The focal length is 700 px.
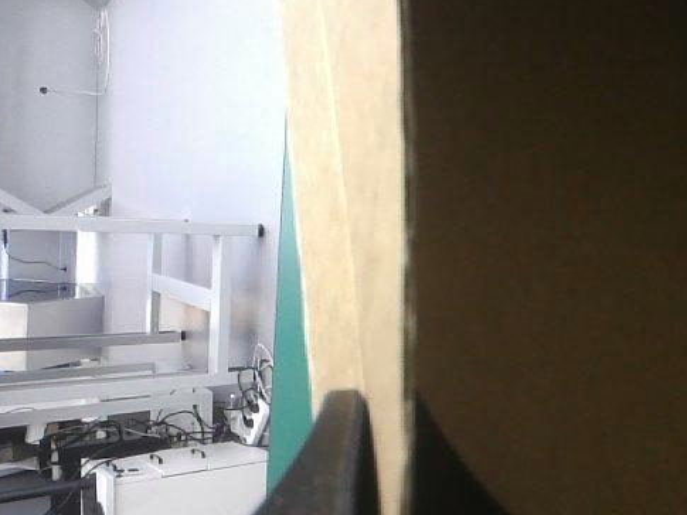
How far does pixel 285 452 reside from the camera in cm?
74.8

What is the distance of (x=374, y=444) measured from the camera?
0.316 feet

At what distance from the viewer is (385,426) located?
9.2 cm

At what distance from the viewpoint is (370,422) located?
0.101 m

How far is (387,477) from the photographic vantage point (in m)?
0.091

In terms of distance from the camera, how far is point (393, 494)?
8.5 cm
